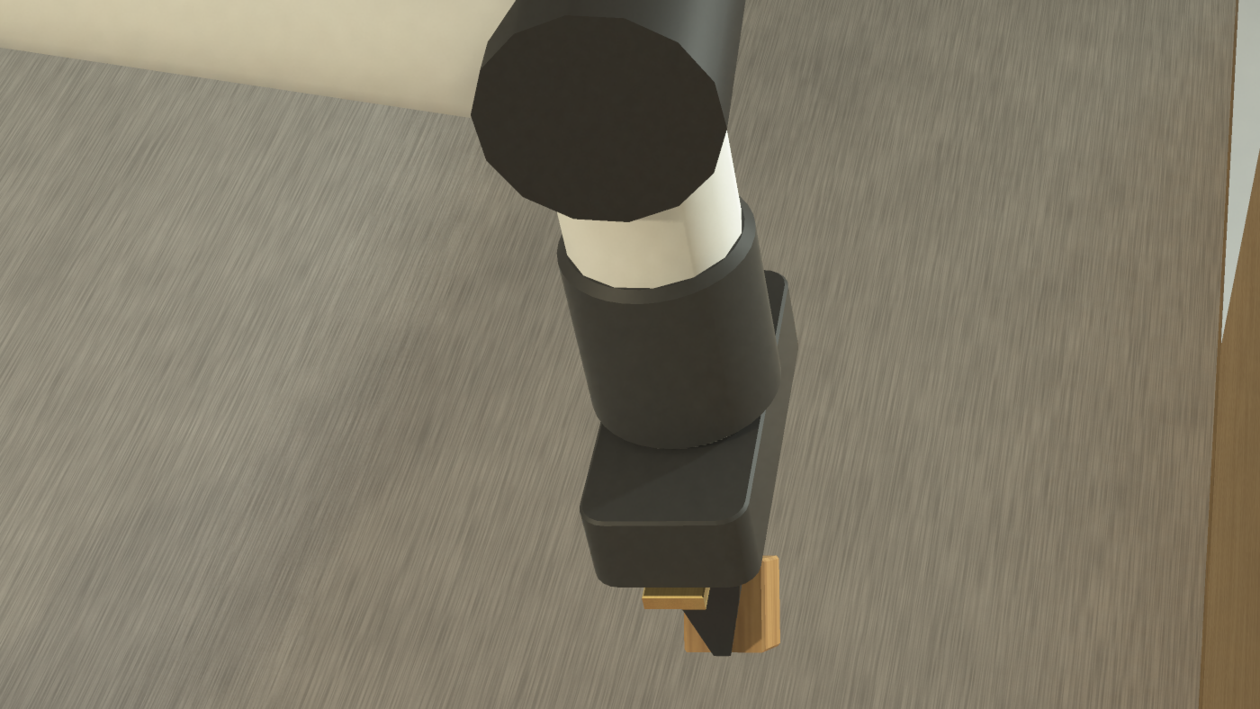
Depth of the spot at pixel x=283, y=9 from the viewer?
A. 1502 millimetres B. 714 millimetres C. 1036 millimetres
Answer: B
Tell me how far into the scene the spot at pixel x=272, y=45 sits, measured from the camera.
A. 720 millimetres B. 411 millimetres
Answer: A
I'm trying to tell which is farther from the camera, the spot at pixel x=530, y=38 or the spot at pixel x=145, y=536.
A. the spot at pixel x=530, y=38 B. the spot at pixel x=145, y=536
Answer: B
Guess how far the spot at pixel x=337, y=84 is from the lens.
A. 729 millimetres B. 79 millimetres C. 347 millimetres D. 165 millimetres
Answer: A
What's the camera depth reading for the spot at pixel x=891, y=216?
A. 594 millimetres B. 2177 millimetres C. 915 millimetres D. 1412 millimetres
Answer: D
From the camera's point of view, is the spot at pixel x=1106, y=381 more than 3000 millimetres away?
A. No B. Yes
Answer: A
